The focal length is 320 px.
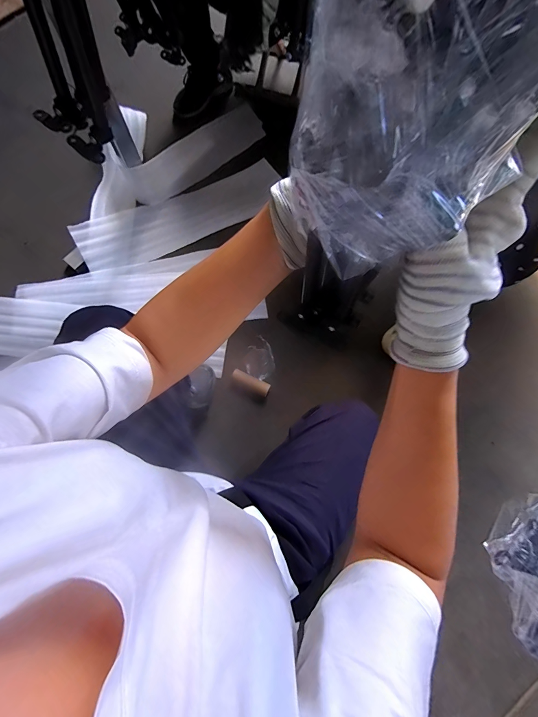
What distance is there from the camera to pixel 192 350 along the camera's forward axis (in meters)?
0.285

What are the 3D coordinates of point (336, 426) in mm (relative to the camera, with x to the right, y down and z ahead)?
(126, 127, 591)

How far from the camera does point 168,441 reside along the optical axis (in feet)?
1.579

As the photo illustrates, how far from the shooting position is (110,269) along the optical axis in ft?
3.057

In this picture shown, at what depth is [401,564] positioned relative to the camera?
0.240 meters

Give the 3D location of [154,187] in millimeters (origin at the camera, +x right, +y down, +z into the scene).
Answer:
(-340, -510, 940)

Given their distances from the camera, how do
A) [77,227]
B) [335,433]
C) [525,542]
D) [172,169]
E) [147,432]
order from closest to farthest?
[525,542] < [147,432] < [335,433] < [77,227] < [172,169]

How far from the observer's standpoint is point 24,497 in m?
0.166

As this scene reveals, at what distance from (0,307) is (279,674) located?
1.064 metres

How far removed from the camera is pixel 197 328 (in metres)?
0.271

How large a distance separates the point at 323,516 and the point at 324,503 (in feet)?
0.068

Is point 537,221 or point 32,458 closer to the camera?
point 32,458

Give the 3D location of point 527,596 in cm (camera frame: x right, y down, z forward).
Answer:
(12.7, 11.7, 15.5)

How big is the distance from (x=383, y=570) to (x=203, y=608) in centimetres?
13.5

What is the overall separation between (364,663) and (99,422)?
232 millimetres

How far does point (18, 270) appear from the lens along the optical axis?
1204 mm

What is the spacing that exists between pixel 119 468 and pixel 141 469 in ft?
0.071

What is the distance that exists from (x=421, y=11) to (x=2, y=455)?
242 mm

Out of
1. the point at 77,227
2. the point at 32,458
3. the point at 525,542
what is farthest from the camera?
the point at 77,227

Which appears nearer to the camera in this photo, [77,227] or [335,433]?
[335,433]

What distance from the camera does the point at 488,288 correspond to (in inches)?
6.59

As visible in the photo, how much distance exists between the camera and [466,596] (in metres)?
0.760

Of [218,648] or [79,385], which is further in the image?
[79,385]
